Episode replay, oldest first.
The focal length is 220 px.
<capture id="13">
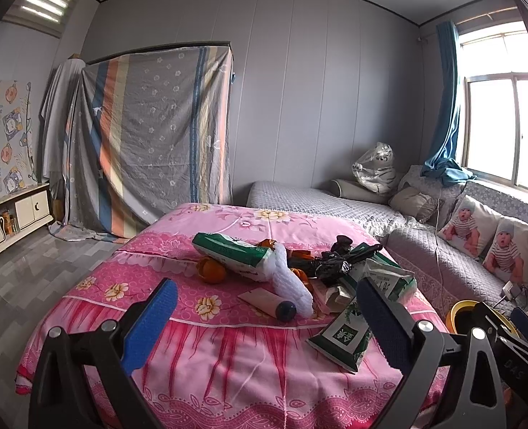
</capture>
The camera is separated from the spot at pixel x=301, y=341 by 0.26 m.
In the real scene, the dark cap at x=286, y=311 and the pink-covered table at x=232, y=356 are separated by 0.10 m, point to point.
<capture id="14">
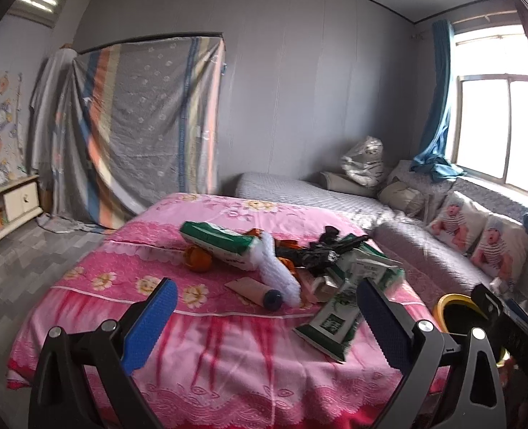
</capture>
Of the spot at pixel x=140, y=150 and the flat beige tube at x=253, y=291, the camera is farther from the spot at pixel x=140, y=150.
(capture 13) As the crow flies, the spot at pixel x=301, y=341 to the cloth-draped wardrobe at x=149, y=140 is 1.66 m.
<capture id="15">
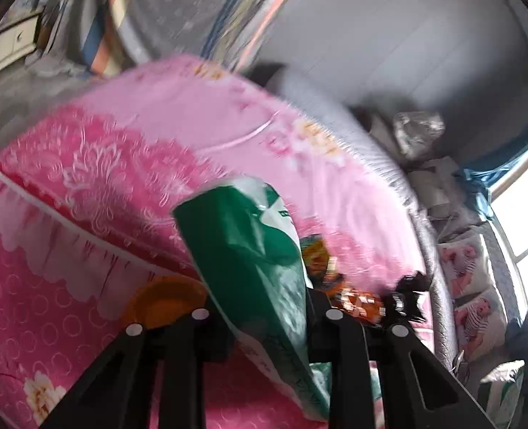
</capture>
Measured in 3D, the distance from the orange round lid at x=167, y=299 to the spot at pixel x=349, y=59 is 1.83 m.
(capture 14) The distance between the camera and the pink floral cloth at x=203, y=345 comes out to 0.22 m.
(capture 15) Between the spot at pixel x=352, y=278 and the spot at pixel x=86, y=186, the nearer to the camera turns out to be the spot at pixel x=86, y=186.
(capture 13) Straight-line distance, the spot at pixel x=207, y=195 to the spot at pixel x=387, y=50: 2.53 m.
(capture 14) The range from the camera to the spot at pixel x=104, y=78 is 1.16 m.
